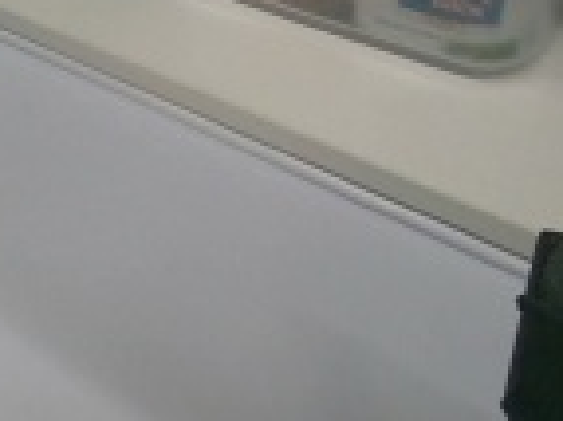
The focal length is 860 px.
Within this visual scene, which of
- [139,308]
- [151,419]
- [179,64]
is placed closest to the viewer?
[151,419]

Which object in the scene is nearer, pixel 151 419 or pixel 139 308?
pixel 151 419

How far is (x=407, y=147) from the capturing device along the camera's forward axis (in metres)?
0.234

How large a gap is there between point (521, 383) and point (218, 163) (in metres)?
0.160

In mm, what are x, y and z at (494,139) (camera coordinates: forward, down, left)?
(235, -18, -52)

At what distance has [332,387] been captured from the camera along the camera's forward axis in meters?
0.198

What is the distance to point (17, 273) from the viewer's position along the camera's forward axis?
8.65 inches

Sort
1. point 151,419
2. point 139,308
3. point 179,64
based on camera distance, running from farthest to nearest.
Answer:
point 179,64 > point 139,308 > point 151,419

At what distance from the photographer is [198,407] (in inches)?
7.62

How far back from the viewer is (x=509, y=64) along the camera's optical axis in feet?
0.815

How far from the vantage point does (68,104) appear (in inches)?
10.52

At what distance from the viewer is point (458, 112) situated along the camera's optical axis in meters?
0.243

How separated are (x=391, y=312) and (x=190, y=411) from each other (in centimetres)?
5.4

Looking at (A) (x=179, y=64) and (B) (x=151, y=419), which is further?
(A) (x=179, y=64)

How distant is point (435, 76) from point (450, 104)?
0.012m

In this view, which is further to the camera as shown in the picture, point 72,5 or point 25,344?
point 72,5

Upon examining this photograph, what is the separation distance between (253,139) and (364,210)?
0.125ft

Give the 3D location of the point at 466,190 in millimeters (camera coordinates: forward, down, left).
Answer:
(224, -5, -43)

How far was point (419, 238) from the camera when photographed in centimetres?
22.9

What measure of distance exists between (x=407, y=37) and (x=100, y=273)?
108 millimetres

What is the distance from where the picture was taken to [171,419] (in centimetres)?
19.1

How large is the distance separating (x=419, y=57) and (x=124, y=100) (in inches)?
3.47

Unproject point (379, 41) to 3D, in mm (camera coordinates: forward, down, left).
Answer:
(259, -48, -26)
